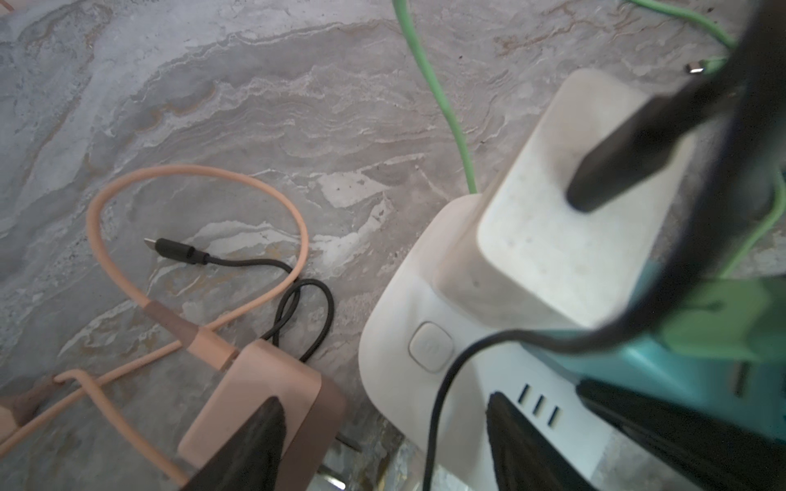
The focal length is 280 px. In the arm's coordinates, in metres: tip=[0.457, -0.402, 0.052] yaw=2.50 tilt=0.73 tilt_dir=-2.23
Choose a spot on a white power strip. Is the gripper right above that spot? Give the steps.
White power strip: pixel (391, 340)
Going straight down, the gripper lands at: (383, 405)
Gap right in the picture ≈ 0.003 m
Gap up in the picture ≈ 0.021 m
Picture right, in the arm's axes = (cos(yaw), sin(yaw)) = (cos(2.50), sin(2.50)) = (-0.801, 0.598)
Picture up, in the arm's axes = (-sin(yaw), cos(yaw)) = (-0.598, -0.801)
Move = gap right × picture right + gap up × picture up = 0.003 × (-0.801, 0.598) + 0.021 × (-0.598, -0.801) = (-0.015, -0.015) m
Target = tip + move = (0.457, -0.402) + (-0.015, -0.015) = (0.442, -0.417) m
Length of the move = √((-0.015)² + (-0.015)²) = 0.021 m
Lined up (within 0.02 m)? 0.021 ≥ 0.02, so no
